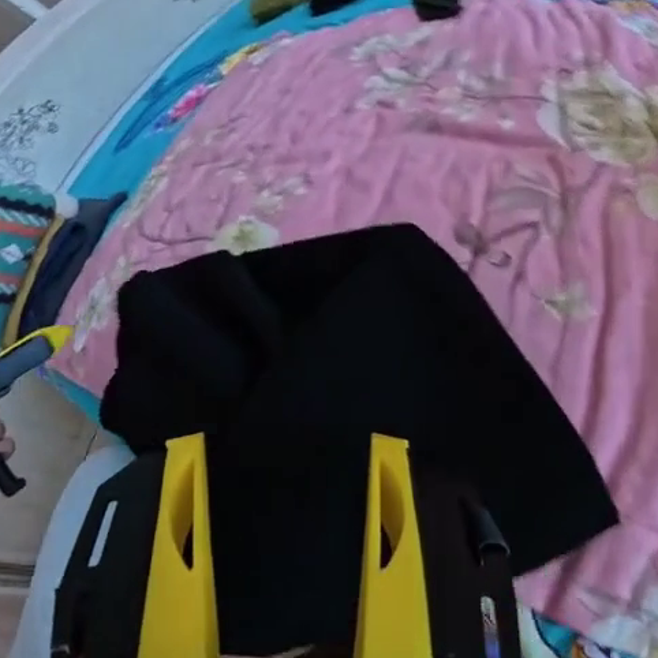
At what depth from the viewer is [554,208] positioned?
326 mm

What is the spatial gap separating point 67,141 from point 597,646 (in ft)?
5.766

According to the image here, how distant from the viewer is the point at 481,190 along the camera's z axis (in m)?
0.372

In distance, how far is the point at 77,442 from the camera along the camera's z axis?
147.5 centimetres

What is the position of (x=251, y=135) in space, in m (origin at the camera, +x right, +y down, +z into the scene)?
(-0.126, -0.350, 0.652)

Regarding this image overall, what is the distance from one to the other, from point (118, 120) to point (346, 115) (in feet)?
3.967

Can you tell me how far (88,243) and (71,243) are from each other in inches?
1.58

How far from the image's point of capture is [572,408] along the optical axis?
24.1 centimetres

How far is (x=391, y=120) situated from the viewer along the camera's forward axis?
0.499 m

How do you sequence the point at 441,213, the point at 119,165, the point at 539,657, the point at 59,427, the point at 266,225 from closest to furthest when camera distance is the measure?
the point at 539,657, the point at 441,213, the point at 266,225, the point at 119,165, the point at 59,427

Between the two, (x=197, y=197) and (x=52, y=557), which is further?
(x=197, y=197)

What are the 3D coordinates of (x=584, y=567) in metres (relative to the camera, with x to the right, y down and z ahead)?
(0.176, 0.141, 0.189)

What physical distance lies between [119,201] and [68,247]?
0.587 feet

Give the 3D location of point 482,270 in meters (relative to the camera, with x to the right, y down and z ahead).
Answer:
(0.132, -0.055, 0.327)

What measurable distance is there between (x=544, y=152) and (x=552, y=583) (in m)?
0.402

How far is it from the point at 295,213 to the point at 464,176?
0.199 meters

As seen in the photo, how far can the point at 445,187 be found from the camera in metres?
0.394

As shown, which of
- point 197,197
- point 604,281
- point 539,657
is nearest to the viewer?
point 539,657

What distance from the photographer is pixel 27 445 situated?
4.178 ft

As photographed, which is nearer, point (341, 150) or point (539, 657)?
point (539, 657)

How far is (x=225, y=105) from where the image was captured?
0.811 meters

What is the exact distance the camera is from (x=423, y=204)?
0.394 m

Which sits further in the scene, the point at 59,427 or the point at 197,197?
the point at 59,427
